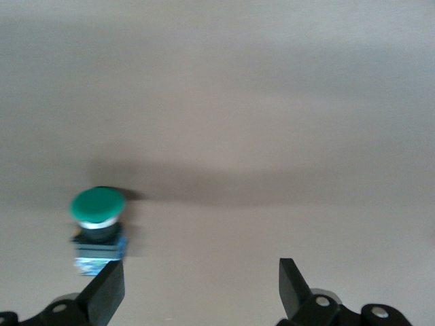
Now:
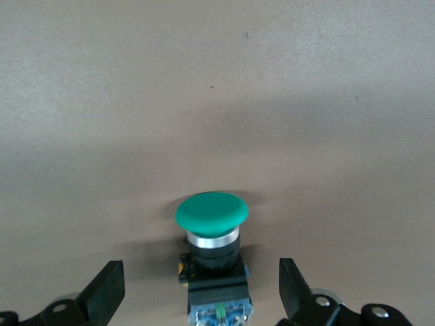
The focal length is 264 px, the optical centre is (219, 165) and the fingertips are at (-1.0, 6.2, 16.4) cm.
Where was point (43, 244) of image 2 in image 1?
out of view
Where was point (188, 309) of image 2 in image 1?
[79, 258]
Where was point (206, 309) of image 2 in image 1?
[89, 260]
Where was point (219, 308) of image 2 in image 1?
[97, 261]
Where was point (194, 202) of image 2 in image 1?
[85, 198]
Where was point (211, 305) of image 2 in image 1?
[93, 259]
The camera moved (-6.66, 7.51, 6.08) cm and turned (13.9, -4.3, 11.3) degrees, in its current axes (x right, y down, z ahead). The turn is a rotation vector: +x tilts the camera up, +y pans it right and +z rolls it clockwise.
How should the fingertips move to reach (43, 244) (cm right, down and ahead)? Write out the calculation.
Same point in image 1: out of view, so can't triangulate
Depth ≈ 15.2 cm
Right of the camera = (x - centre x) × depth / focal length = (43 - 219) × 15.2 / 264 = -10.1 cm
Down from the camera = (y - centre y) × depth / focal length = (244 - 165) × 15.2 / 264 = 4.5 cm
From the fingertips = (right, down, depth) - fingertips = (-10.1, 4.5, 15.2) - (-1.0, 6.2, 16.4) = (-9.1, -1.7, -1.2) cm
Between the fingers? no
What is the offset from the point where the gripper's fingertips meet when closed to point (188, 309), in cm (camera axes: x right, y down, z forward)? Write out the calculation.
Same point in image 1: (79, 258)
Lens distortion: small
Corrected for the turn = (79, 258) rotated by (-13.9, 4.3, -11.3) degrees = (115, 361)
Shift in x = 115 - 188 = -73 px
Pixels from centre = 115 - 219 = -104 px
Depth = (focal length × move right - pixels from centre × move ahead) / shift = (264 × (-6.66) - (-104) × 6.08) / (-73) = (-1758.24 - (-632.32)) / (-73) = -1125.92 / (-73) = 15.4 cm
Right of the camera = (x - centre x) × depth / focal length = (188 - 219) × 15.4 / 264 = -1.8 cm
Down from the camera = (y - centre y) × depth / focal length = (309 - 165) × 15.4 / 264 = 8.4 cm
From the fingertips = (right, down, depth) - fingertips = (-1.8, 8.4, 15.4) - (-1.0, 6.2, 16.4) = (-0.8, 2.2, -1.0) cm
Between the fingers? no
